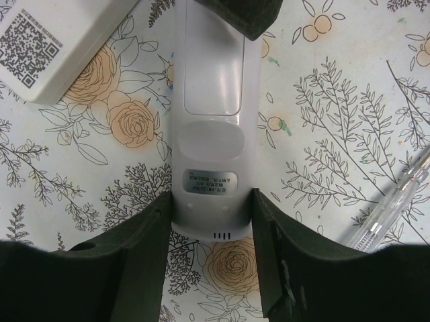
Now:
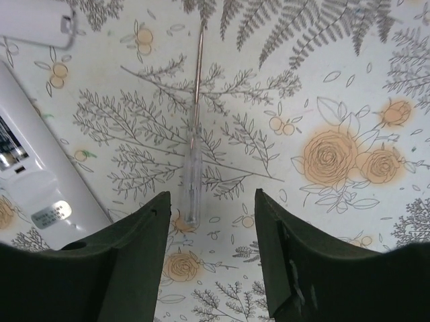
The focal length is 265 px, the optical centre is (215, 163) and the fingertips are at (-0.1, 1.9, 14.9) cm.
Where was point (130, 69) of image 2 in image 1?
[393, 69]
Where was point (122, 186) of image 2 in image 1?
[293, 183]
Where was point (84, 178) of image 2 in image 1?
[260, 150]
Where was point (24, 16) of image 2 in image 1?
out of view
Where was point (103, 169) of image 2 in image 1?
[287, 152]
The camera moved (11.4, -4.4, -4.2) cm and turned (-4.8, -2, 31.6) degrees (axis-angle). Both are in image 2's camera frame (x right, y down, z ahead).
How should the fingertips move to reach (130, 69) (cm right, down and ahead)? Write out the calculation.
In image 1: (393, 69)
Lens distortion: small
Corrected for the turn = (393, 69) rotated by (4.8, 2, -31.6) degrees = (327, -47)
Disparity in x = 327 - 130 = 197 px
Pixels from centre = 327 - 215 = 112 px
Depth = (focal length * move right - pixels from centre * move ahead) / disparity = (265 * 11.4 - 112 * (-4.2)) / 197 = (3021 - (-470.4)) / 197 = 3491.4 / 197 = 17.7 cm
Right of the camera = (x - centre x) * depth / focal length = (130 - 215) * 17.7 / 265 = -5.7 cm
Down from the camera = (y - centre y) * depth / focal length = (69 - 163) * 17.7 / 265 = -6.3 cm
From the fingertips = (right, down, depth) - fingertips = (-5.7, -6.3, 17.7) - (-0.1, 1.9, 14.9) = (-5.6, -8.2, 2.8) cm
Would the fingertips close on that exact spot? no
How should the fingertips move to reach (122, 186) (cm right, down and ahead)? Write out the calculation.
In image 1: (293, 183)
Lens distortion: small
Corrected for the turn = (293, 183) rotated by (4.8, 2, -31.6) degrees = (296, 115)
Disparity in x = 296 - 122 = 174 px
Pixels from centre = 296 - 215 = 81 px
Depth = (focal length * move right - pixels from centre * move ahead) / disparity = (265 * 11.4 - 81 * (-4.2)) / 174 = (3021 - (-340.2)) / 174 = 3361.2 / 174 = 19.3 cm
Right of the camera = (x - centre x) * depth / focal length = (122 - 215) * 19.3 / 265 = -6.8 cm
Down from the camera = (y - centre y) * depth / focal length = (186 - 163) * 19.3 / 265 = 1.7 cm
From the fingertips = (right, down, depth) - fingertips = (-6.8, 1.7, 19.3) - (-0.1, 1.9, 14.9) = (-6.7, -0.2, 4.4) cm
Would the fingertips close on that exact spot? no
